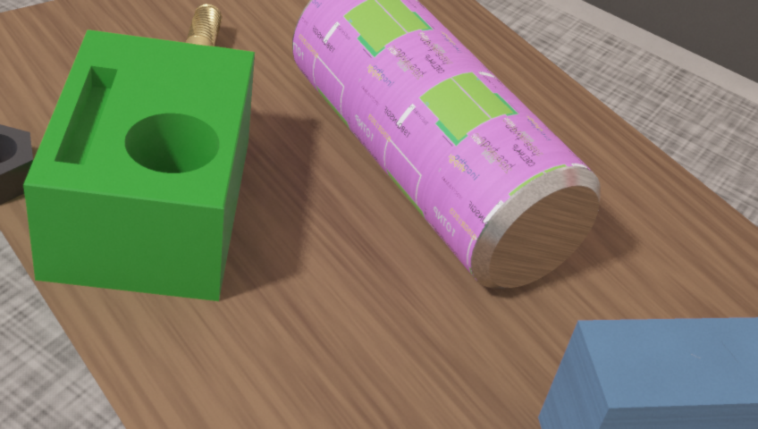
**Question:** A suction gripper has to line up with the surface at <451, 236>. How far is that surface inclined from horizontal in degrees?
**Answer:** 80 deg.

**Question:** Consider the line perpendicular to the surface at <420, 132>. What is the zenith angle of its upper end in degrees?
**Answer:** 55 deg.

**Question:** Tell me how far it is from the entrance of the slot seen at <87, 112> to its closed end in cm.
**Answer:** 1 cm.

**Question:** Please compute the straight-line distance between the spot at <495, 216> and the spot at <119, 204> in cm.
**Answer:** 12 cm.

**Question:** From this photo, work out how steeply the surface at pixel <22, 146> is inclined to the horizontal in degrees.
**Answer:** 0 deg.

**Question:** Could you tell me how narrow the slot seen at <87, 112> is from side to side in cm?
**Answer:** 1 cm.

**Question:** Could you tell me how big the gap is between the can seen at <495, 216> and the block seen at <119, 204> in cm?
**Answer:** 3 cm.

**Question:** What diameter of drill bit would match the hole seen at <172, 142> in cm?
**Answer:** 3 cm.

